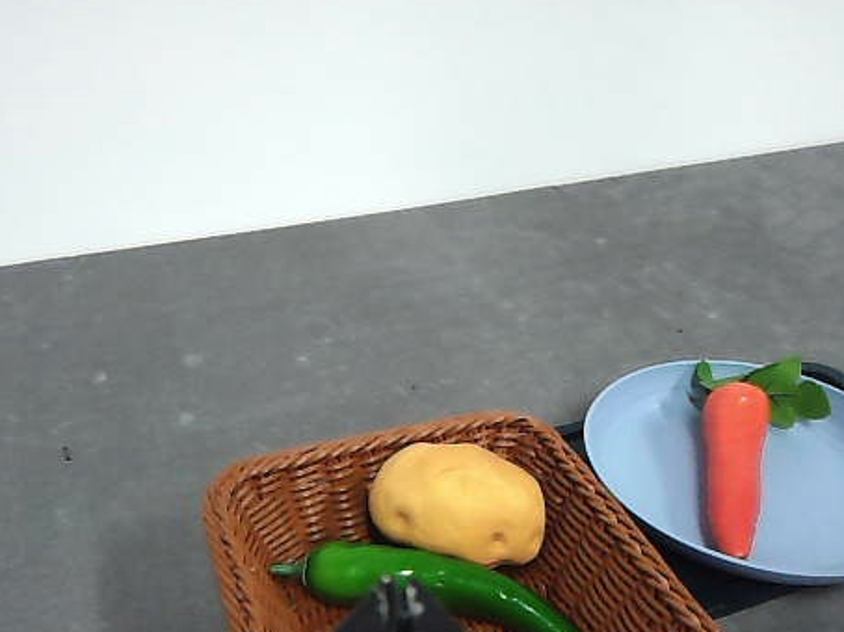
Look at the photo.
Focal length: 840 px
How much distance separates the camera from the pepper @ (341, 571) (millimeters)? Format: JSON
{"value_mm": 419}
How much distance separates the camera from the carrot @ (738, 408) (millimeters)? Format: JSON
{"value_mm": 516}
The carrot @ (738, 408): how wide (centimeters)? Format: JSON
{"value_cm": 2.9}
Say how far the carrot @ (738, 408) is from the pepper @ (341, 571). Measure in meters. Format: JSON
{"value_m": 0.269}
